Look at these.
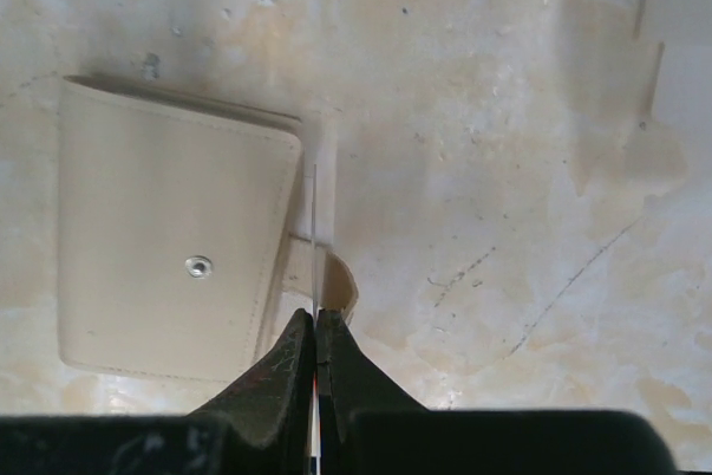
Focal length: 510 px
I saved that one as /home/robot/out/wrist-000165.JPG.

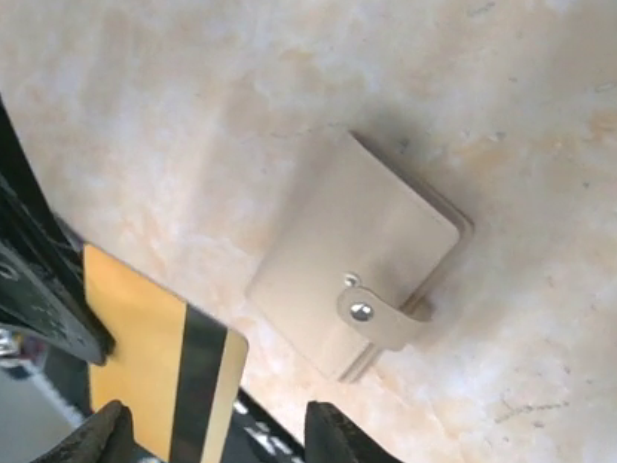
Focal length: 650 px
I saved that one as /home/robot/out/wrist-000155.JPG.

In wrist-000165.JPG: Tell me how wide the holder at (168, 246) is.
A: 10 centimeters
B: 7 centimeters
B
